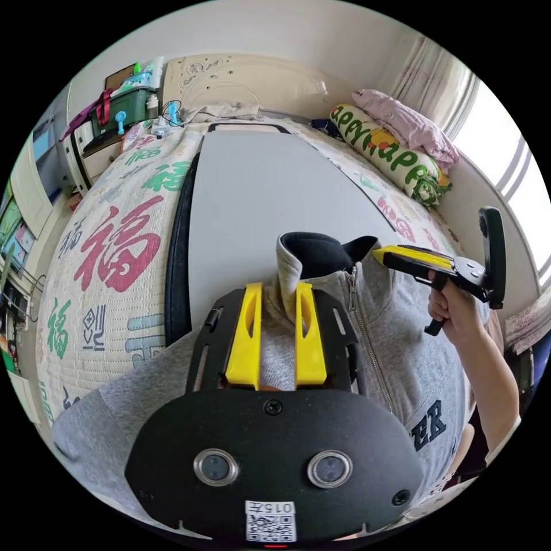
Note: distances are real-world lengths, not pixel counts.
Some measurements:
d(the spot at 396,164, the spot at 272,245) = 0.939 m
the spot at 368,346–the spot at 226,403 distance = 0.192 m
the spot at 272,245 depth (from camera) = 0.221 m
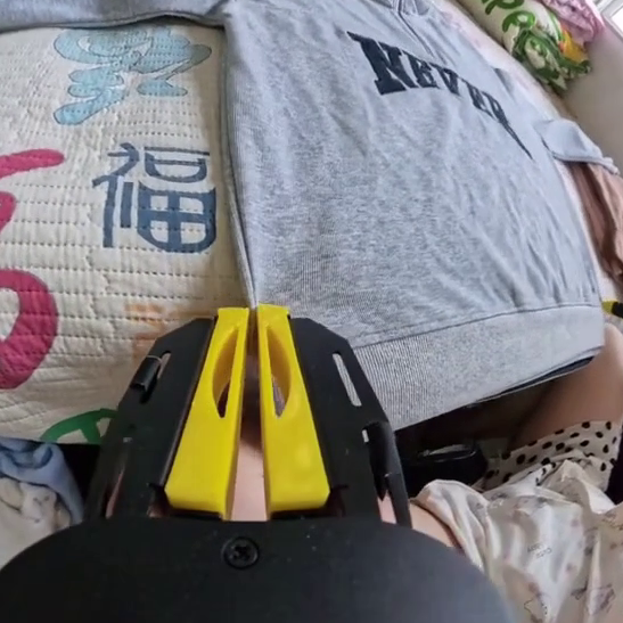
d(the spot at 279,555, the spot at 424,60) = 0.523 m
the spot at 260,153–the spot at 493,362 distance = 0.240 m
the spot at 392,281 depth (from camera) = 0.216 m
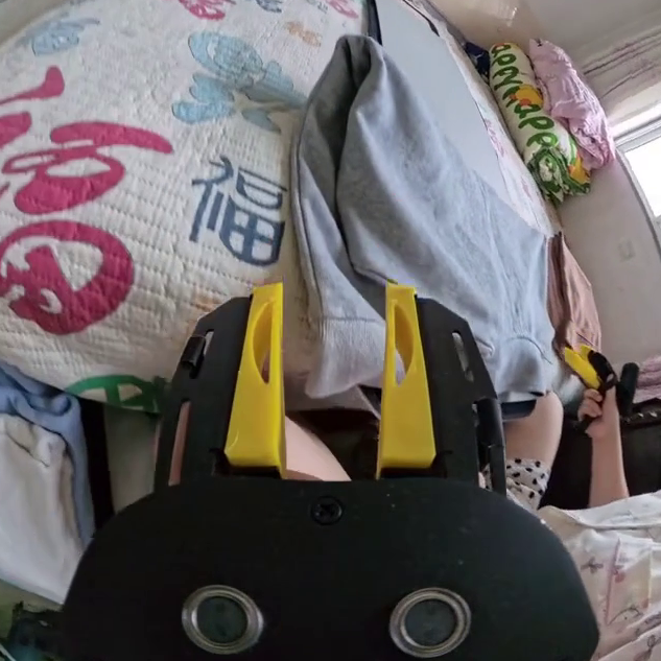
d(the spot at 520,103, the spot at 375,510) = 1.739 m
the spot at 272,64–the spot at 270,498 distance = 0.392 m
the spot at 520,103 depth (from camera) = 0.973 m
